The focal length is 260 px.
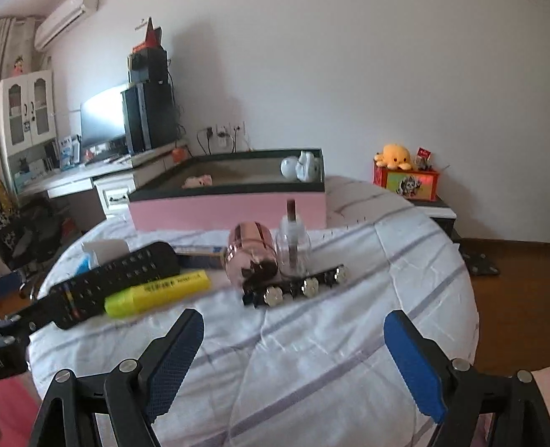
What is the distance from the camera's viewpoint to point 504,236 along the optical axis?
132.5 cm

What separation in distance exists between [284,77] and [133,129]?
83.4 cm

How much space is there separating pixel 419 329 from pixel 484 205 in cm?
171.2

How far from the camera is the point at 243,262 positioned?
210 millimetres

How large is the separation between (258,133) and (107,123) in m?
1.02

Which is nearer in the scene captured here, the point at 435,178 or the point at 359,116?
the point at 435,178

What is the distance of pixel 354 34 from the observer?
1.06 metres

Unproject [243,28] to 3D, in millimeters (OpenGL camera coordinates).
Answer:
(-196, 1102, -1134)

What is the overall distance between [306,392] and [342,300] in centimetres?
8.6

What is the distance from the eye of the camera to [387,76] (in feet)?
3.69

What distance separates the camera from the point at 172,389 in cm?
7.1

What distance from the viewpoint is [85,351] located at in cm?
14.8

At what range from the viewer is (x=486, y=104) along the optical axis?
3.365ft

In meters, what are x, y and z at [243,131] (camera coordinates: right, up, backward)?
(-0.180, 0.522, -1.396)

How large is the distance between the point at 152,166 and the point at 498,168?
2.02m

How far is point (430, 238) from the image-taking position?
26.2 centimetres

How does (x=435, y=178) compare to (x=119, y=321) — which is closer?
(x=119, y=321)

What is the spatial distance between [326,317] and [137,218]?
0.999 ft

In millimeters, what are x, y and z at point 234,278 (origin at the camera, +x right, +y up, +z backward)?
(-35, -46, -216)

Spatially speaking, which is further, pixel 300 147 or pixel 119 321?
pixel 300 147

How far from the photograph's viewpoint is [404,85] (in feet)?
3.69

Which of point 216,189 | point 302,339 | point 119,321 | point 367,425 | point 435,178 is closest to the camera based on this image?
point 367,425

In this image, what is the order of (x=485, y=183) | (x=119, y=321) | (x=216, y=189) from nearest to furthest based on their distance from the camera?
(x=119, y=321) < (x=216, y=189) < (x=485, y=183)
